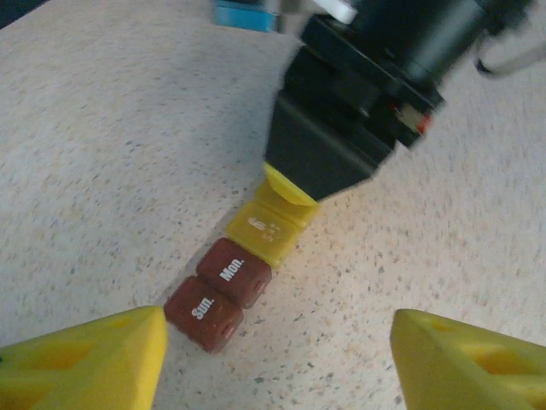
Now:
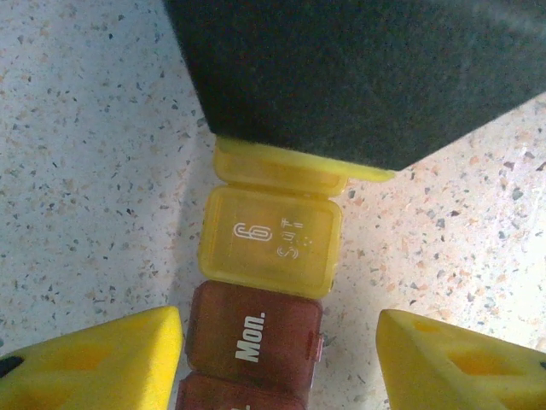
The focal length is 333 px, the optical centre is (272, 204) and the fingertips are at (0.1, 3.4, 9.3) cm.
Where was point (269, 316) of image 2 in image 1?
[245, 263]
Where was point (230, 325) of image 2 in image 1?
[225, 260]
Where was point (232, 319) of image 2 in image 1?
[227, 258]
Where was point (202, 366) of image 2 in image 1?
[201, 273]
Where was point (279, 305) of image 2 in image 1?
[252, 260]
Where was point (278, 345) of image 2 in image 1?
[243, 277]
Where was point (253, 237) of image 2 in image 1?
[256, 225]
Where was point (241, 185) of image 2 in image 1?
[260, 204]
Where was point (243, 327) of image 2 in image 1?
[230, 263]
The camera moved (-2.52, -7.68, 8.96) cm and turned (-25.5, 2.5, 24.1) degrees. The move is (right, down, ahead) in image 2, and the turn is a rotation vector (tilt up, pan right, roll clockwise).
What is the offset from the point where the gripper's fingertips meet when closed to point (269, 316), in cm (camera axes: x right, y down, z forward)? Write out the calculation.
Same point in image 1: (245, 263)
Lens distortion: small
With the camera's turn undone = (245, 263) rotated by (25.5, -2.5, -24.1) degrees = (225, 126)
Shift in y = 126 − 316 = -190 px
Pixels from centre = 126 − 204 = -78 px
Depth = (focal length × move down − pixels from centre × move ahead) / shift = (333 × (-7.68) − (-78) × 8.96) / (-190) = (-2557.44 − (-698.88)) / (-190) = -1858.56 / (-190) = 9.8 cm
Right of the camera = (x − centre x) × depth / focal length = (269 − 272) × 9.8 / 333 = -0.1 cm
Down from the camera = (y − centre y) × depth / focal length = (316 − 204) × 9.8 / 333 = 3.3 cm
Offset = (right, down, depth) − fingertips = (-0.1, 3.3, 9.8) − (0.1, 3.4, 9.3) = (-0.2, -0.1, 0.5) cm
Between the fingers? yes
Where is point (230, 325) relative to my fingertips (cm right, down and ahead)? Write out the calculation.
Same point in image 1: (225, 260)
Lens distortion: small
With the camera's turn undone = (225, 260) rotated by (25.5, -2.5, -24.1) degrees = (206, 131)
Shift in y = 131 − 325 = -194 px
Pixels from centre = 131 − 204 = -73 px
Depth = (focal length × move down − pixels from centre × move ahead) / shift = (333 × (-7.68) − (-73) × 8.96) / (-194) = (-2557.44 − (-654.08)) / (-194) = -1903.36 / (-194) = 9.8 cm
Right of the camera = (x − centre x) × depth / focal length = (230 − 272) × 9.8 / 333 = -1.2 cm
Down from the camera = (y − centre y) × depth / focal length = (325 − 204) × 9.8 / 333 = 3.6 cm
Offset = (right, down, depth) − fingertips = (-1.2, 3.6, 9.8) − (0.1, 3.4, 9.3) = (-1.3, 0.2, 0.5) cm
Between the fingers? yes
